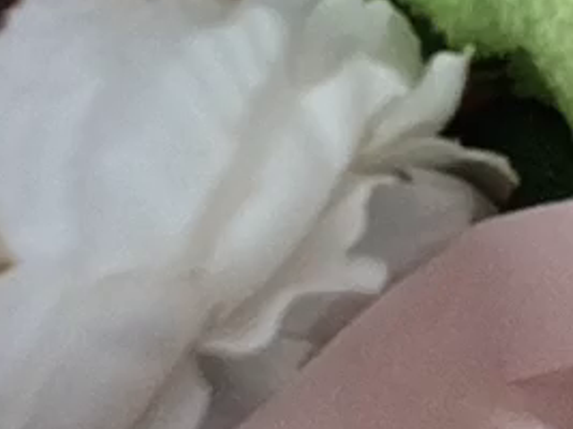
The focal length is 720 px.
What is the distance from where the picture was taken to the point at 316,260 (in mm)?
71

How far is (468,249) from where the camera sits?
78 millimetres

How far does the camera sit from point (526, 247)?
0.253ft

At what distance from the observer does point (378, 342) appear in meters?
0.076

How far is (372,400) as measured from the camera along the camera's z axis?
0.077 meters

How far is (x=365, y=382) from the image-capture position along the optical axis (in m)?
0.076

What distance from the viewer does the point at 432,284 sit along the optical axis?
7.7 cm

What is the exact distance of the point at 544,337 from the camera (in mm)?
79

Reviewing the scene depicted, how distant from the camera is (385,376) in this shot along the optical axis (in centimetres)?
7.7
